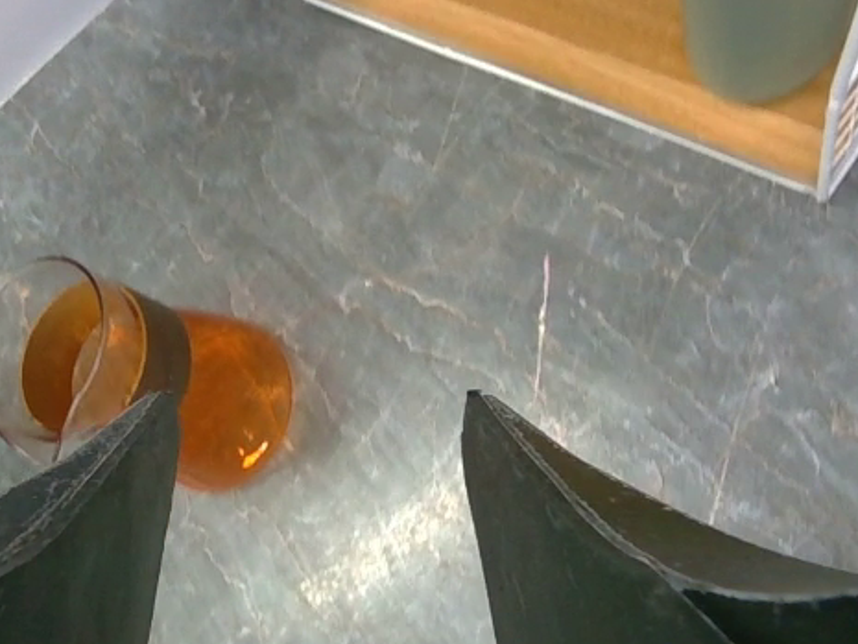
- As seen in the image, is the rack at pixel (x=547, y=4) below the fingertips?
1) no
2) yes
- 1
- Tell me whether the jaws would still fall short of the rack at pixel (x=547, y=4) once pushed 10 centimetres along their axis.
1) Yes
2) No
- 1
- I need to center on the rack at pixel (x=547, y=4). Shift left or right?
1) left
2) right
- 2
